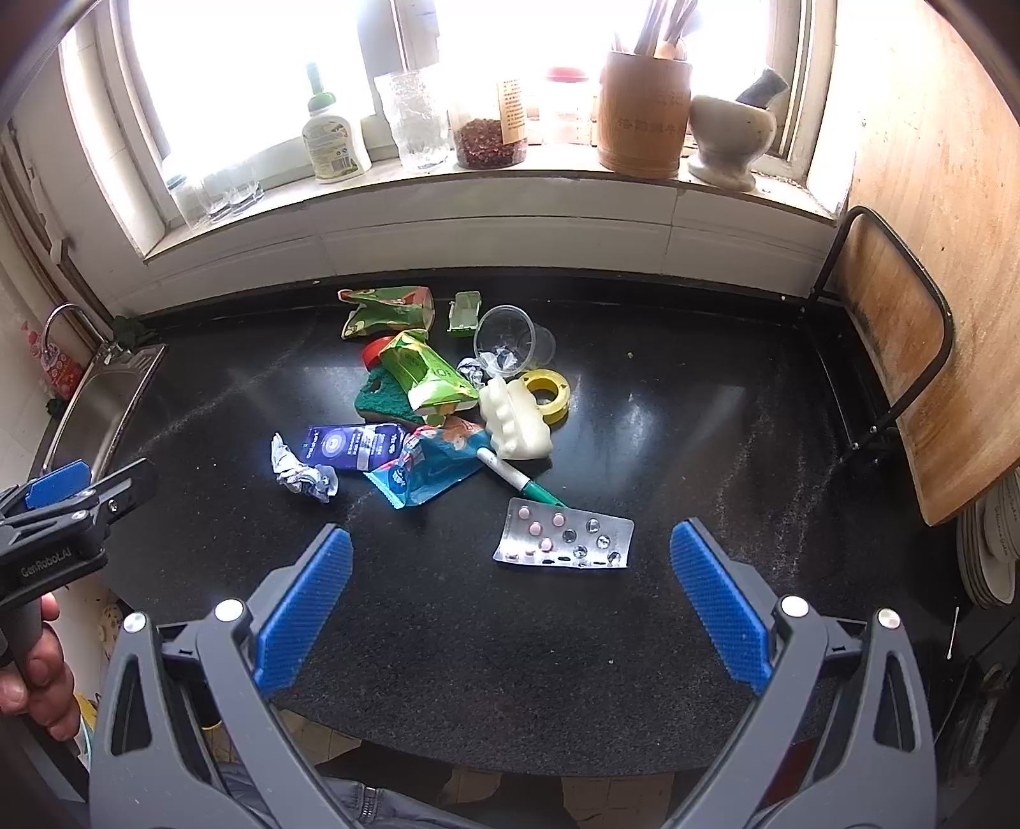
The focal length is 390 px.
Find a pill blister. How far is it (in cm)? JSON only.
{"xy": [565, 541], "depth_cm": 32.4}
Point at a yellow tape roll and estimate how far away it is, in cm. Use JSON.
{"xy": [550, 384], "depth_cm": 39.9}
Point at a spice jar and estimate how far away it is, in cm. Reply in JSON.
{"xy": [491, 137], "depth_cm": 34.8}
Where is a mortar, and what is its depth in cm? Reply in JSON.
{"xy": [732, 137], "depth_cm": 28.0}
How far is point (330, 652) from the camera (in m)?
0.28
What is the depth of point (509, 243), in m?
0.44
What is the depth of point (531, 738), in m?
0.23
